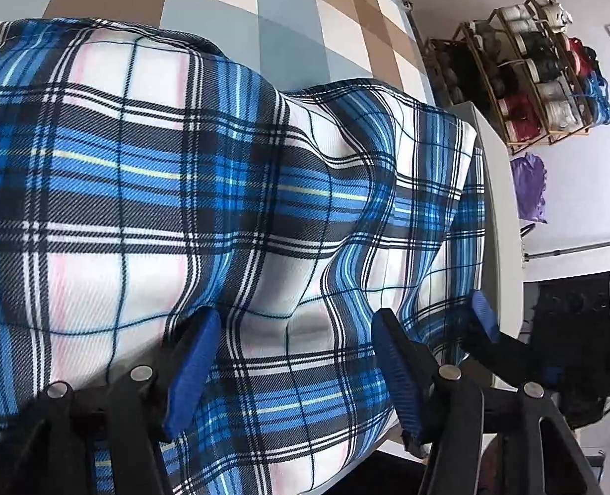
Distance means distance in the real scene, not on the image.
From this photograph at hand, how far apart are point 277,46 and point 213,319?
0.143m

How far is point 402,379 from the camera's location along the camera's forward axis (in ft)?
0.263

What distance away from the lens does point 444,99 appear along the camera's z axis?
3.707 ft

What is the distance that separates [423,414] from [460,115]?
34.9cm

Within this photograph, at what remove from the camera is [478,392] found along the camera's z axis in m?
0.063

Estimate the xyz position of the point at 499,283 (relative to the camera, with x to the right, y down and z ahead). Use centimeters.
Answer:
(22.2, 4.3, 30.0)

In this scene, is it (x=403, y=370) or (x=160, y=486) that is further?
(x=403, y=370)

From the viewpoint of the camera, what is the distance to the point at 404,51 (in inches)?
10.90

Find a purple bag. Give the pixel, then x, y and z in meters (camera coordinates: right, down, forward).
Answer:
(529,187), at (0.865, -0.222, 0.933)

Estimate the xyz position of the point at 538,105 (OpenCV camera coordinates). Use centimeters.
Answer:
(91.9, -54.2, 84.5)

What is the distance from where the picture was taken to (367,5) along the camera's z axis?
0.231 metres

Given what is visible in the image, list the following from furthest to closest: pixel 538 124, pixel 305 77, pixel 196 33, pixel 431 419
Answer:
pixel 538 124 → pixel 305 77 → pixel 196 33 → pixel 431 419

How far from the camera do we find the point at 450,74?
1079 millimetres

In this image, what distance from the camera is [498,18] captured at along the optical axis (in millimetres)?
880

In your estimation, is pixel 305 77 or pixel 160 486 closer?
pixel 160 486

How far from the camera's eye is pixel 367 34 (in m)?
0.220

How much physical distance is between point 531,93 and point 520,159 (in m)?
0.291

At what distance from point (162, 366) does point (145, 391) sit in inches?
0.40
